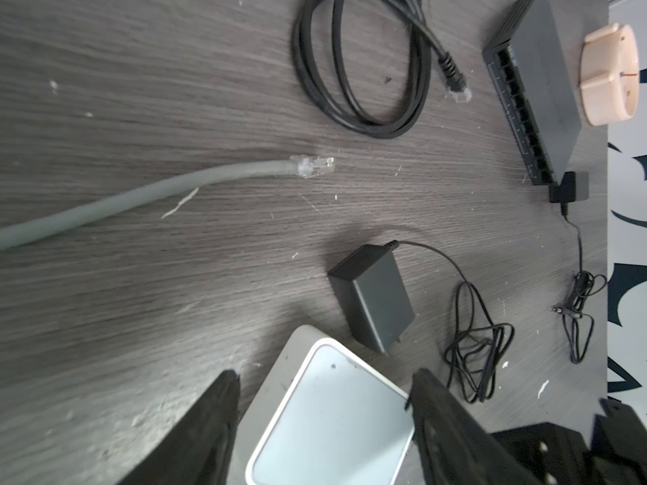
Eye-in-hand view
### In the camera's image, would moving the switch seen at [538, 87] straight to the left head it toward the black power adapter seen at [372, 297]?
yes

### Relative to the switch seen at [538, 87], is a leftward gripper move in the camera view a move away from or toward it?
away from

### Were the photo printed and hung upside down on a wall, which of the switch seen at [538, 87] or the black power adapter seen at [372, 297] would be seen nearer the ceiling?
the black power adapter

